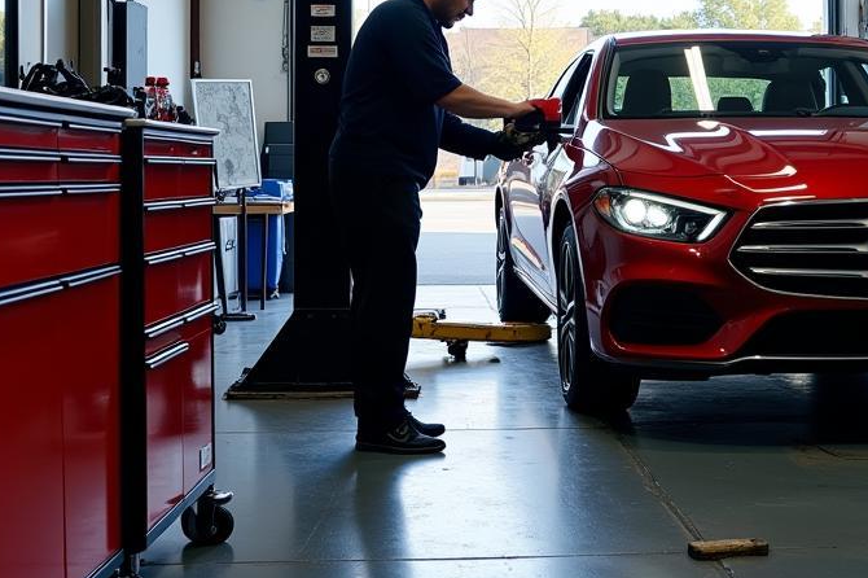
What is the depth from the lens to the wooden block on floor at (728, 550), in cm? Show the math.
Edge pixels: (687, 552), (770, 548)
Real size parallel to the image plane ≈ 19.3 cm
Apparent size = √((770 − 687)² + (552 − 548)²) = 83 px
Focal length ≈ 1300 px
Depth = focal length × real size ÷ apparent size = 1300 × 19.3 ÷ 83 = 302.3 cm
